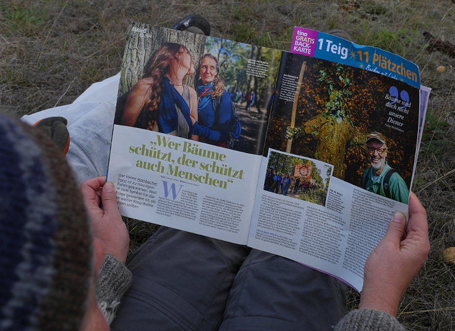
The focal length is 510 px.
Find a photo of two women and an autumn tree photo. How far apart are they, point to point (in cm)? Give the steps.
Photo of two women: at (193, 90), depth ≈ 70.1 cm
Autumn tree photo: at (342, 117), depth ≈ 68.8 cm
Gap in the image plane ≈ 20.7 cm
Depth gap = 70.1 - 68.8 = 1.3 cm
Distance = sqrt(gap in the image plane^2 + depth gap^2) = sqrt(20.7^2 + 1.3^2) = 20.7 cm
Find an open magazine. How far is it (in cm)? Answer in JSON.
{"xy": [268, 141], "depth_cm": 69.9}
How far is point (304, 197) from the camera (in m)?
0.693
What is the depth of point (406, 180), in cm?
67.5
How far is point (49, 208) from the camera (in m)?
0.403
